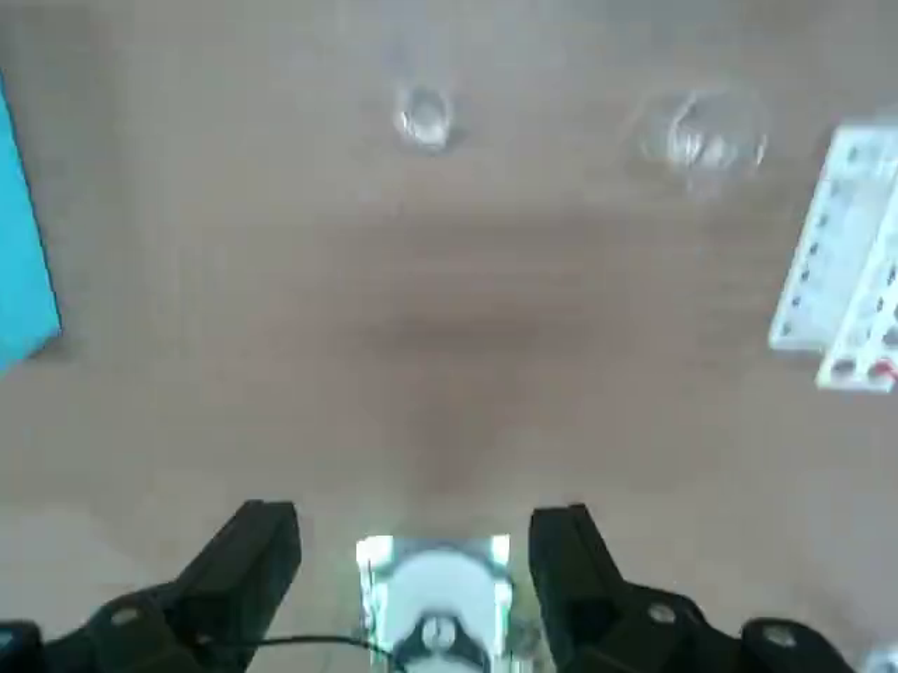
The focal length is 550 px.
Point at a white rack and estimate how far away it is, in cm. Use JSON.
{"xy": [839, 293], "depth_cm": 51.1}
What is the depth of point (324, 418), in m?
0.623
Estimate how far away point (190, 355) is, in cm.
59.3
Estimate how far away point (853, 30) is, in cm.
46.8
